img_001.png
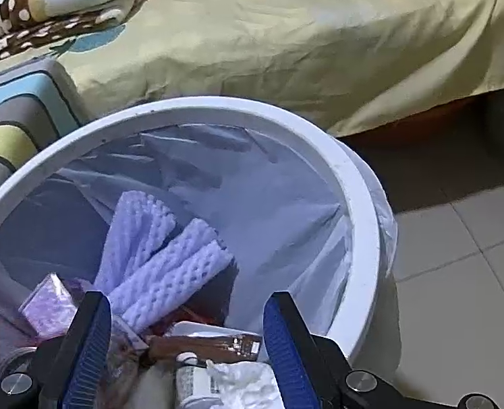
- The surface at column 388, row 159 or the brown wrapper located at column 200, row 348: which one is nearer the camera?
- the brown wrapper located at column 200, row 348
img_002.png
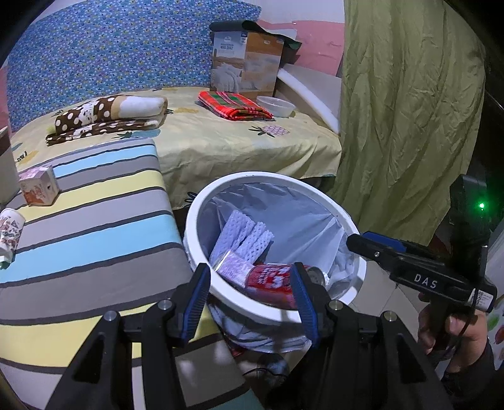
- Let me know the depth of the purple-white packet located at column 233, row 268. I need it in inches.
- 8.9 inches
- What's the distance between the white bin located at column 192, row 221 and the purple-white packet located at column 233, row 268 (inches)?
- 2.9 inches
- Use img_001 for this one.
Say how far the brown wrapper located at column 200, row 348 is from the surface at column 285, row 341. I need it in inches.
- 5.6 inches
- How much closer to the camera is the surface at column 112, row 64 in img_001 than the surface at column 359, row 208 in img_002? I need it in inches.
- 12.4 inches
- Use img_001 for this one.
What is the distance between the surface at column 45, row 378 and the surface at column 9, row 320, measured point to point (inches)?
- 7.5 inches
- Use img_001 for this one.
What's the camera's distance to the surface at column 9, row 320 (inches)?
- 8.9 inches
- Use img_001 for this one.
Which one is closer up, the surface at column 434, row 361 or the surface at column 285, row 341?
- the surface at column 285, row 341
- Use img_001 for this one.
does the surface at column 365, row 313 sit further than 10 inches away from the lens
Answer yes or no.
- no
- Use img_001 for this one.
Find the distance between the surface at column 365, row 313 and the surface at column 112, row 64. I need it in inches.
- 20.2 inches
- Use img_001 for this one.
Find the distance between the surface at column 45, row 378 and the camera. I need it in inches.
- 2.9 inches
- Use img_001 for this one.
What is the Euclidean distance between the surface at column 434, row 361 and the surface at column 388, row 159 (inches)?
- 18.8 inches
